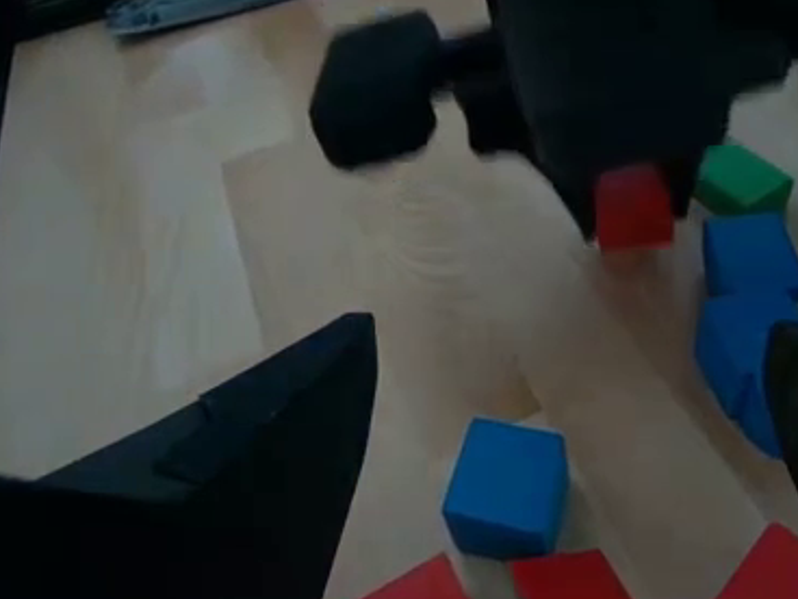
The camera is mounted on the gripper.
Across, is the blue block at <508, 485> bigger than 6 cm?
no

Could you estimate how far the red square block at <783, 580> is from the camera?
Somewhere near 17 cm.

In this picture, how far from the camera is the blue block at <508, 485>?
About 20 cm.

